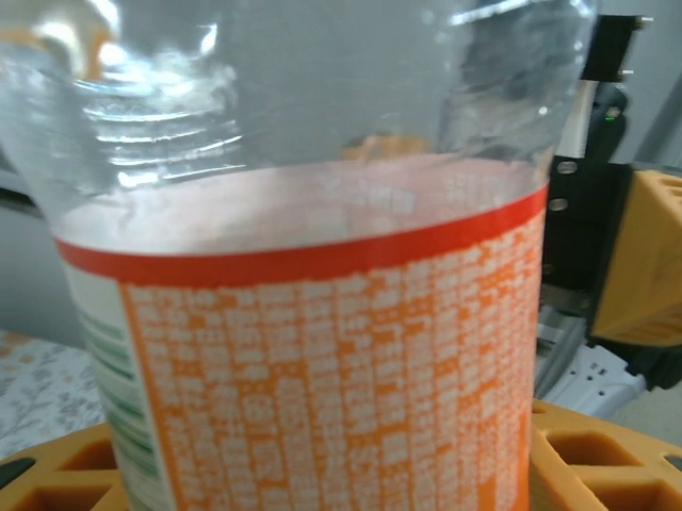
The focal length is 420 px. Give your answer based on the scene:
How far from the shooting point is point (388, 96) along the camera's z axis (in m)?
0.060

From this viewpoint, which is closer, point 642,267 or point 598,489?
point 598,489

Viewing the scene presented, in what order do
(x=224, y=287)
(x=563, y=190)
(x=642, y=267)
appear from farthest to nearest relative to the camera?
1. (x=563, y=190)
2. (x=642, y=267)
3. (x=224, y=287)

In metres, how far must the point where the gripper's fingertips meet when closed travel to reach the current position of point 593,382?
0.452

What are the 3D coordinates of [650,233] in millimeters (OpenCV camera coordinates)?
(89, -6, 118)

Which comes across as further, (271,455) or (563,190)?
(563,190)

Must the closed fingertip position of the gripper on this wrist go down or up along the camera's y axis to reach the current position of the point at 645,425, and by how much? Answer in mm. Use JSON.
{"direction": "down", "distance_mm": 242}

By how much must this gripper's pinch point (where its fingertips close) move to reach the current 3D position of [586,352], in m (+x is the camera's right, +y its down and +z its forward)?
(0.275, 0.073, 0.368)

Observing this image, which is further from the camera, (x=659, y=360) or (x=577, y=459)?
(x=659, y=360)

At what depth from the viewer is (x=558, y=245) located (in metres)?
0.168

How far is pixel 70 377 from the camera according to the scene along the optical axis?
59.4 cm

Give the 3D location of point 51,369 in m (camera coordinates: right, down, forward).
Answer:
(-0.408, 0.164, 0.595)

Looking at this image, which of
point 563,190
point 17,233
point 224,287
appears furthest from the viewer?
point 17,233

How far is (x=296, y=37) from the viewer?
5.9 centimetres

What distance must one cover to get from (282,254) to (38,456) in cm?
5.3

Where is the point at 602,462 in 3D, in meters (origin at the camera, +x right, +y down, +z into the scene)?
(0.044, 0.034, 0.069)

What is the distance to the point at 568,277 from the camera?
6.69 inches

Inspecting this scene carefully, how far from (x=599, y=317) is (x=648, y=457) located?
92mm

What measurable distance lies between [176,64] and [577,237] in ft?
0.521

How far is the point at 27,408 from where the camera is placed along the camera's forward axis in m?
0.526

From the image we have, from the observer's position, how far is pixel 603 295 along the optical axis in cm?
14.3

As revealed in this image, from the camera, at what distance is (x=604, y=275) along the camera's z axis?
147 mm

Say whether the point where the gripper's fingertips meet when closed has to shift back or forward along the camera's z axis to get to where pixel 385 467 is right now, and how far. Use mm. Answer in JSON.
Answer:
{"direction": "back", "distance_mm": 40}

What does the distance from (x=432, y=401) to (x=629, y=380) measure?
48.3 cm

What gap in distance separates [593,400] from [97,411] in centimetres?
60.2

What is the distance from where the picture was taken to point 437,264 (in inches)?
2.15
